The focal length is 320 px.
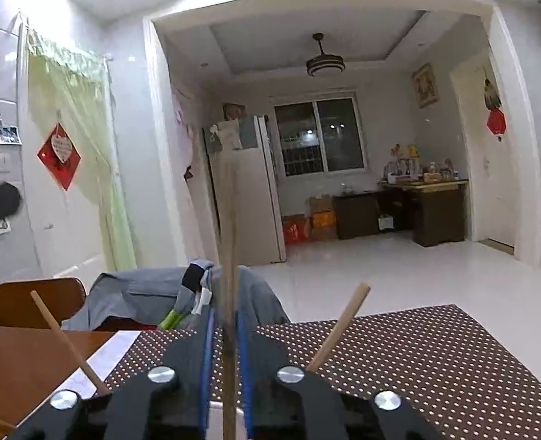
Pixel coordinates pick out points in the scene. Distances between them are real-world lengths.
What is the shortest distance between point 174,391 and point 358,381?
0.34 meters

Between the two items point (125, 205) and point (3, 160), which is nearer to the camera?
point (3, 160)

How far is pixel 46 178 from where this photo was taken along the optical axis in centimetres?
139.9

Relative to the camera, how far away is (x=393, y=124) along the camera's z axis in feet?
14.57

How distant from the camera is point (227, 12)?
2.28m

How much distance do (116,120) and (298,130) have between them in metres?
2.84

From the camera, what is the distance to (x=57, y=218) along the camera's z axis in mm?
1482

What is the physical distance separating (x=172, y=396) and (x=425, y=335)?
45.6cm

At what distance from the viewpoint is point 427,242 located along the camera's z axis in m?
3.41

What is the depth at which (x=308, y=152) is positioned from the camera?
14.860 feet

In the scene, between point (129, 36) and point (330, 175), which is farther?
point (330, 175)

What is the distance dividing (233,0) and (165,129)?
121.0 centimetres

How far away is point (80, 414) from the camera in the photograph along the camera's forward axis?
0.195ft

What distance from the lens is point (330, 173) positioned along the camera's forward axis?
14.857 ft

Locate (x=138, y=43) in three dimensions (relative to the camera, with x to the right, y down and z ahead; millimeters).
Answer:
(-1018, -1468, 2163)

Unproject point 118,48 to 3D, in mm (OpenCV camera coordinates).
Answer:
(-1199, -1455, 2159)

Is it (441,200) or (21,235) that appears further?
(441,200)

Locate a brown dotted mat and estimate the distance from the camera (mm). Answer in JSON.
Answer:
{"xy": [454, 377], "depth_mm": 313}
